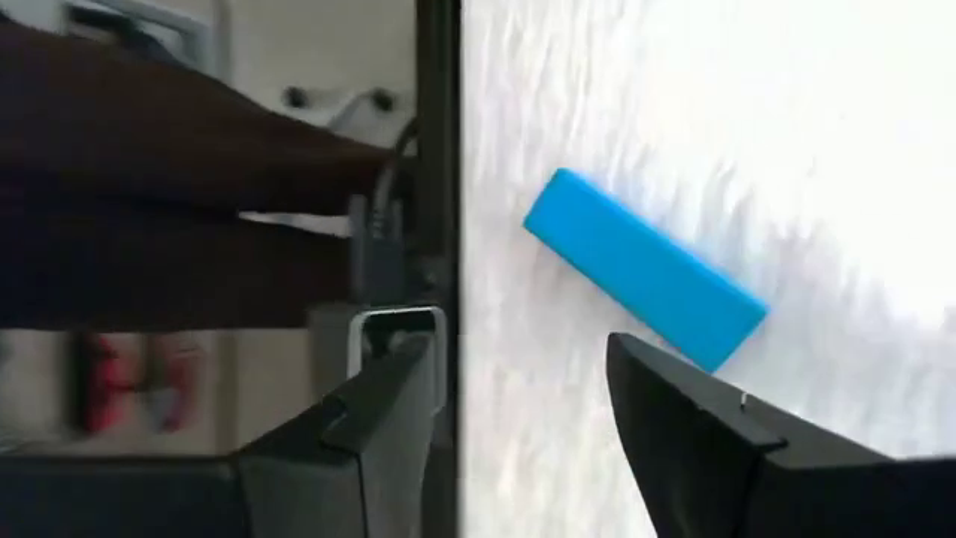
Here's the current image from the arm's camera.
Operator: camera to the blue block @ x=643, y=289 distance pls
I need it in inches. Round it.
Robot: 6 in.
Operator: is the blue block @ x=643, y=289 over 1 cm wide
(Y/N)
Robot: Y.
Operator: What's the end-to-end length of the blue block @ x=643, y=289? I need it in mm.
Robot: 75 mm.
